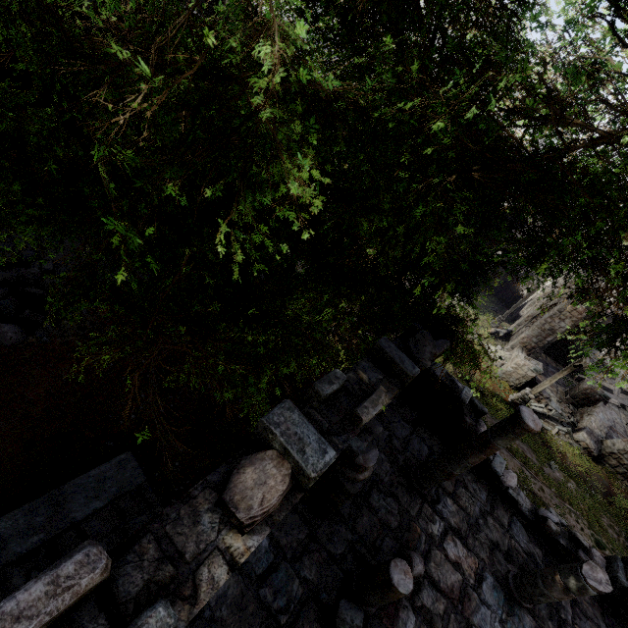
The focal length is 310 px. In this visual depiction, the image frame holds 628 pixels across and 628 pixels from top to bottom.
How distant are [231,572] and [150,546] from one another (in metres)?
0.64

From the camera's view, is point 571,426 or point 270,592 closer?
point 270,592

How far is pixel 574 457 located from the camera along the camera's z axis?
17.3 metres

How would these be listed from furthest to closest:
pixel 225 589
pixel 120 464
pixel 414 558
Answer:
pixel 414 558, pixel 120 464, pixel 225 589

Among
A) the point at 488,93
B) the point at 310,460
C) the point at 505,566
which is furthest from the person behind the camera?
the point at 505,566

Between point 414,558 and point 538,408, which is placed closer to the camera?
point 414,558

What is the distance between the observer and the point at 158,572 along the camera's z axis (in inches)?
87.4

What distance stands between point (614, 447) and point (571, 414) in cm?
276

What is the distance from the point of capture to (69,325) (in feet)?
32.4

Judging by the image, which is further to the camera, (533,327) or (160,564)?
(533,327)

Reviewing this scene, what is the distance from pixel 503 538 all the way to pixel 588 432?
14.0 m

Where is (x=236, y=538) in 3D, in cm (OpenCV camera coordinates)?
(-63, 184, 257)

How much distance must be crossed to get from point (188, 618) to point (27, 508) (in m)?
5.47

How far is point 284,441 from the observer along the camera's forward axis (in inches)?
122

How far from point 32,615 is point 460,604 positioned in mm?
9332

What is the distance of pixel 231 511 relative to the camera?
8.66ft

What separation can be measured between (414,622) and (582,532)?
39.4ft

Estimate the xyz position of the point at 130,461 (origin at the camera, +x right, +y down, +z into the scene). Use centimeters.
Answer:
(-385, 311, 661)

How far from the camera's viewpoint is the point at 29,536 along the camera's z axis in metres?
5.26

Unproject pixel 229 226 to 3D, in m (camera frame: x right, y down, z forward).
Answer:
(-1.78, -1.84, 6.59)

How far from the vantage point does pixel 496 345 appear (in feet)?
77.9

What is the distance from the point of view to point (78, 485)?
5980 millimetres

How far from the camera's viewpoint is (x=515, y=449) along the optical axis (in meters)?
15.6
